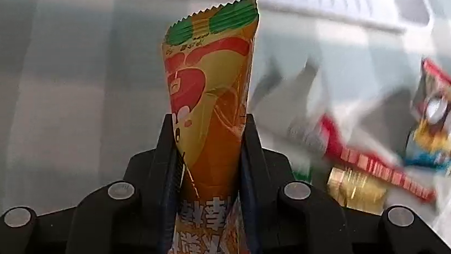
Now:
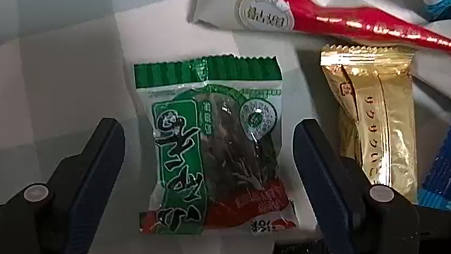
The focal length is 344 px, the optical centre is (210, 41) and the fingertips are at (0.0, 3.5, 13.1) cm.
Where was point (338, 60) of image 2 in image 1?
[339, 179]
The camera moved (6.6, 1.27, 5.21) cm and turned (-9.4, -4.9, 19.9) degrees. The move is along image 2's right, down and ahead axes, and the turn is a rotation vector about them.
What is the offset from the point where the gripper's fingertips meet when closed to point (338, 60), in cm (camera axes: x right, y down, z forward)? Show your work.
Match in image 1: (339, 179)
Lens distortion: too large to triangulate
Depth ≈ 15.0 cm
Right of the camera ≈ 5.9 cm
Down from the camera ≈ 0.9 cm
Offset = (right, down, depth) - fingertips = (5.9, 0.9, 15.0) - (0.0, 3.5, 13.1) = (5.9, -2.6, 1.9) cm
Would closing now pinch that exact spot? no
